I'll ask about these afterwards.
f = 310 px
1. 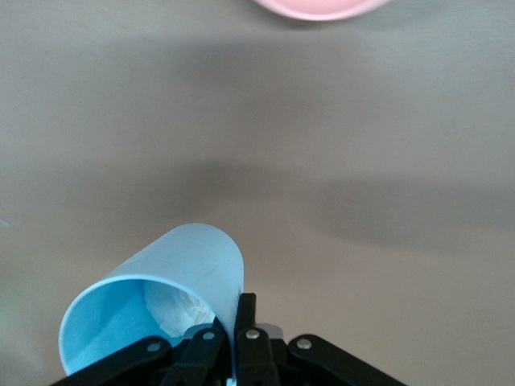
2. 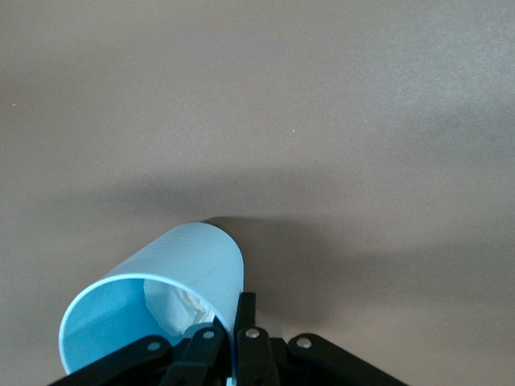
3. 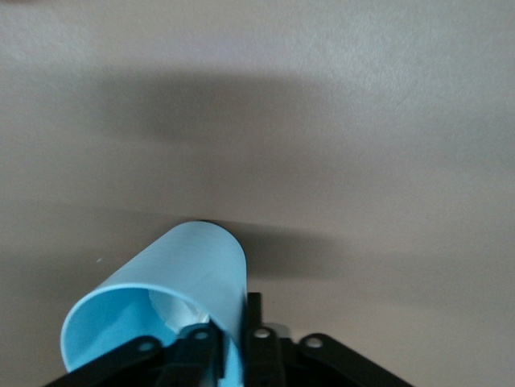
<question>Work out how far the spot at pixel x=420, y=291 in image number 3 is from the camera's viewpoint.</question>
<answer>201 millimeters</answer>
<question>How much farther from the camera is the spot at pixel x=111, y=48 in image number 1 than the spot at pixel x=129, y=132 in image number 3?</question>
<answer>99 millimeters</answer>
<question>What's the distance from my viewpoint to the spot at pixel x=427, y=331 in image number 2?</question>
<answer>192 millimeters</answer>
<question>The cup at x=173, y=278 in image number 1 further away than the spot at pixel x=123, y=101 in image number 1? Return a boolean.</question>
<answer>false</answer>
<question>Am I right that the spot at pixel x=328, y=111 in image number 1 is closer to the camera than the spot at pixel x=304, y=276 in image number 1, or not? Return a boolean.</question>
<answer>true</answer>
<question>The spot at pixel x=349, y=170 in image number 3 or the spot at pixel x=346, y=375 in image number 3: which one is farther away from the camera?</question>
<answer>the spot at pixel x=349, y=170 in image number 3</answer>
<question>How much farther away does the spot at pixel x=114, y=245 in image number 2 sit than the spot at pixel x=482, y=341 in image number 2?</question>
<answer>35 millimeters</answer>
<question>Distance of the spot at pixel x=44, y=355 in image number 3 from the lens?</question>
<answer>249 millimeters</answer>
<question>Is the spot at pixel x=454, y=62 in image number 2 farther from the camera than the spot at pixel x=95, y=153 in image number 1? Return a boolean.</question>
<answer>false</answer>
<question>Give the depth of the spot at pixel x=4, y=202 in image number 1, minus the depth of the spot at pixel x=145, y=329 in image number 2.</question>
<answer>213 millimeters</answer>
